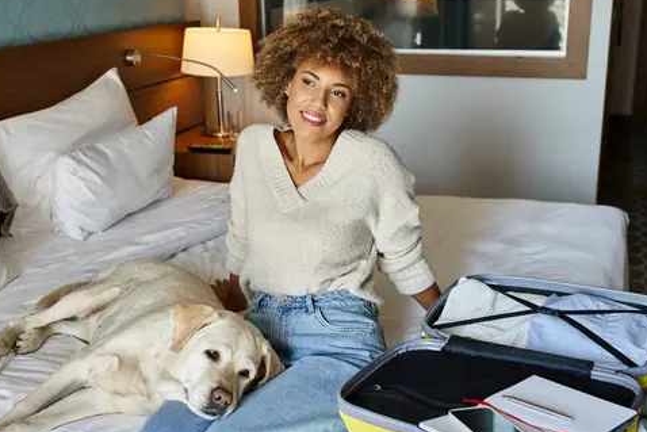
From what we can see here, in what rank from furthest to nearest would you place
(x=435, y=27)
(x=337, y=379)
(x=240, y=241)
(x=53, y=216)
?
(x=435, y=27), (x=53, y=216), (x=240, y=241), (x=337, y=379)

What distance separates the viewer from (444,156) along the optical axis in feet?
13.2

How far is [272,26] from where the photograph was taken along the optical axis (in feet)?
13.8

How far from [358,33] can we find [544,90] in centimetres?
210

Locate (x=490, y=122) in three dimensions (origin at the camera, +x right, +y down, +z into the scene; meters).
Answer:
(0.78, -0.44, 3.87)

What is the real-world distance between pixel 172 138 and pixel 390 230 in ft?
4.53

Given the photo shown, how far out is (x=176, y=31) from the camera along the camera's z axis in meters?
3.71

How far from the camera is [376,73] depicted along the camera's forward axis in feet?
6.19

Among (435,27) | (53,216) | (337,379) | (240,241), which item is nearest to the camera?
(337,379)

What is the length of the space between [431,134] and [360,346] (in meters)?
2.43

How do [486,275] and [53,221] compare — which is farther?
[53,221]

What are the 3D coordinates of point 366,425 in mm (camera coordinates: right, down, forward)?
(71, 347, 1372)

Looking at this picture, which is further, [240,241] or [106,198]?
[106,198]

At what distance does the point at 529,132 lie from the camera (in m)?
3.82

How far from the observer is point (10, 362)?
1.82m

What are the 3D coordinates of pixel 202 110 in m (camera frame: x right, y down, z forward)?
(-0.59, -0.52, 4.04)

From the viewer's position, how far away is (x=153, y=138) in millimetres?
2852

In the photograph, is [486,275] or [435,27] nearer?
[486,275]

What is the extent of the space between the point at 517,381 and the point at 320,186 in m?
0.61

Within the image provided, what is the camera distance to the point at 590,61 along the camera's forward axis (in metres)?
3.62

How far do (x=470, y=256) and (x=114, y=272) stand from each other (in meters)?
1.05

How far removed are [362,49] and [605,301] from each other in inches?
29.8

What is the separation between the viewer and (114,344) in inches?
67.4
